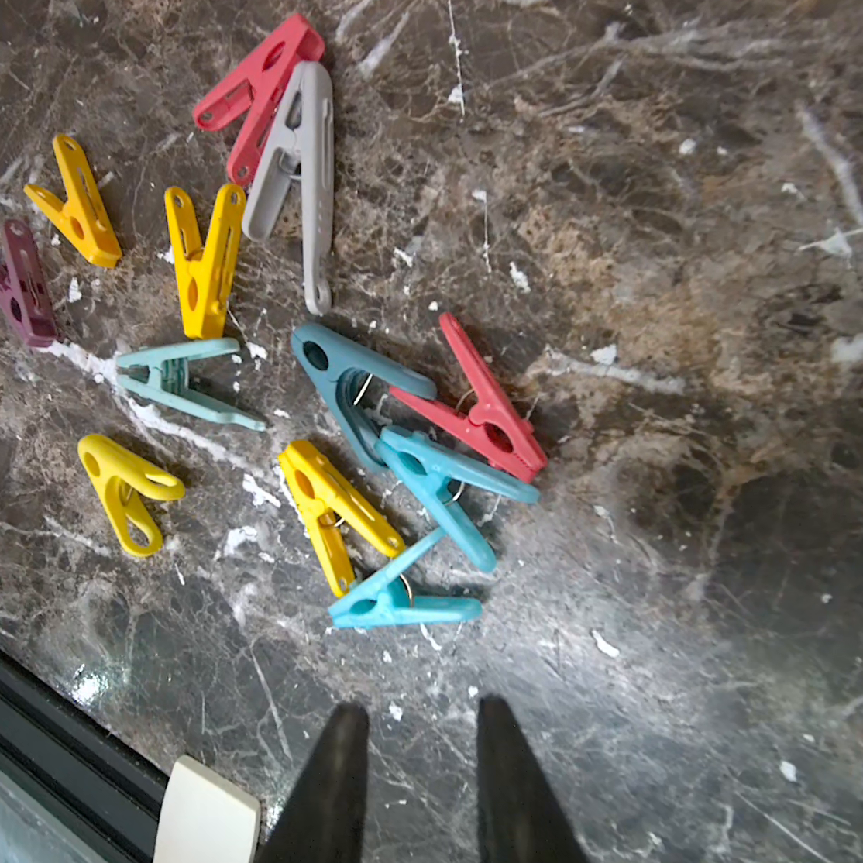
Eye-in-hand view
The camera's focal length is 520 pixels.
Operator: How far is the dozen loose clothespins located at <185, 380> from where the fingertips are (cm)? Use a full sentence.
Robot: The gap from the gripper tips to the dozen loose clothespins located at <185, 380> is around 16.9 centimetres.
